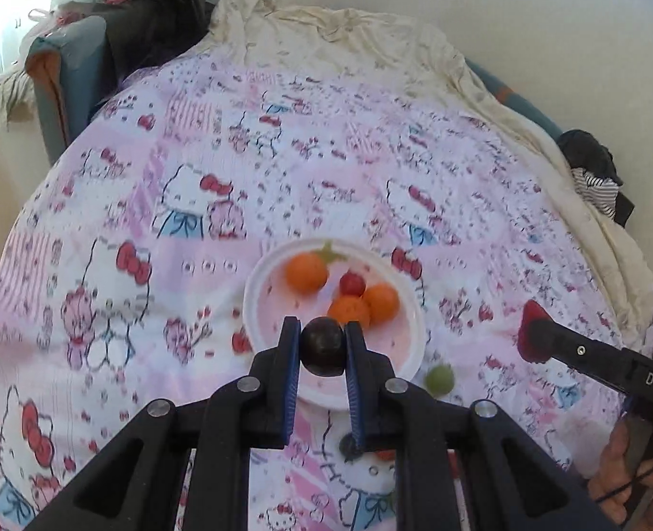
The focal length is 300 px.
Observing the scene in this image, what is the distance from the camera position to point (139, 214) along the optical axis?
271 millimetres

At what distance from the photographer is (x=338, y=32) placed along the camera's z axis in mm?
1014

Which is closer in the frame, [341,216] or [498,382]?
[498,382]

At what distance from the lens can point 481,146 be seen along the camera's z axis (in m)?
0.74

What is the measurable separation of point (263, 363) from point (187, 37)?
114.5 cm

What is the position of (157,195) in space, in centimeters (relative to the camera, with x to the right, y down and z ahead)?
(-20.0, -8.2, 30.2)

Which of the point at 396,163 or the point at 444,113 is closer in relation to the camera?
the point at 396,163

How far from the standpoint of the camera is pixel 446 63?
1074mm

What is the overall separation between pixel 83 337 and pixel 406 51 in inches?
59.86

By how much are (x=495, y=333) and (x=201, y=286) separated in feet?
1.22

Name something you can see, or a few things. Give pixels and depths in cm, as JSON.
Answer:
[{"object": "white plate", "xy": [261, 292], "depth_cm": 28.9}, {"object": "green grape", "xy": [440, 378], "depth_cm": 28.2}, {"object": "strawberry", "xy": [527, 345], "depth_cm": 14.5}, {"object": "cream blanket", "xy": [367, 42], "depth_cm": 102.0}, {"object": "dark round grape", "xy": [324, 348], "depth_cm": 11.0}]

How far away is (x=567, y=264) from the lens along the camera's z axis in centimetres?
52.2

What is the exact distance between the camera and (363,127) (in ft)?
1.81

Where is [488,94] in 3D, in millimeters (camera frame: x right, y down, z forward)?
(704, -726, 972)

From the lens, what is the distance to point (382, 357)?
95mm

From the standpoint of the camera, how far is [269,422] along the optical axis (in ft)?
0.22

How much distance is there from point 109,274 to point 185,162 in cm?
19.5

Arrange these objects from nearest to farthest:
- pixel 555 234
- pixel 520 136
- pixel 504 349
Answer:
1. pixel 504 349
2. pixel 555 234
3. pixel 520 136
